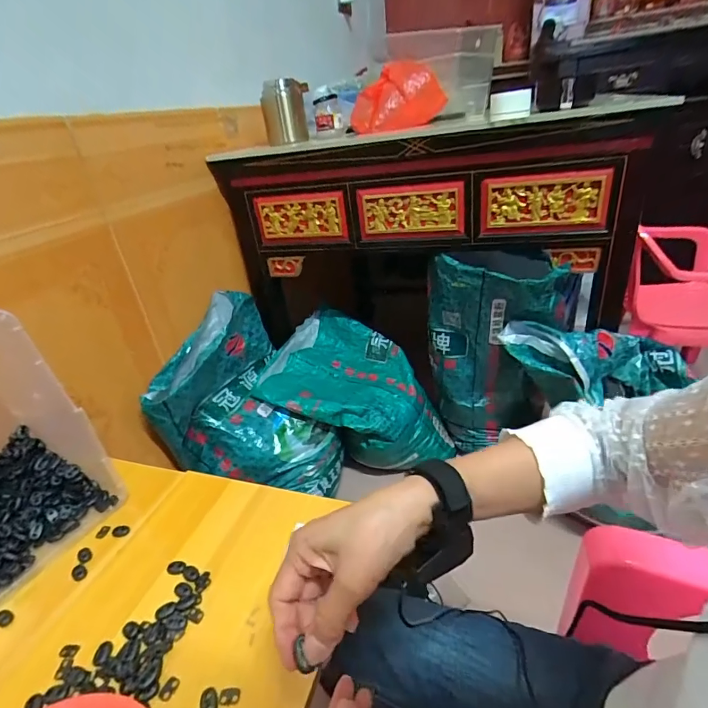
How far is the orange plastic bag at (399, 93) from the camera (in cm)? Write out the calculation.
Edge pixels: (355, 100), (447, 100)
Physical size ≈ 22.4 cm
Size in pixels = 447 - 355 = 92 px
Focal length ≈ 420 px
Distance = focal length * physical size / size in pixels = 420 * 22.4 / 92 = 102.3 cm
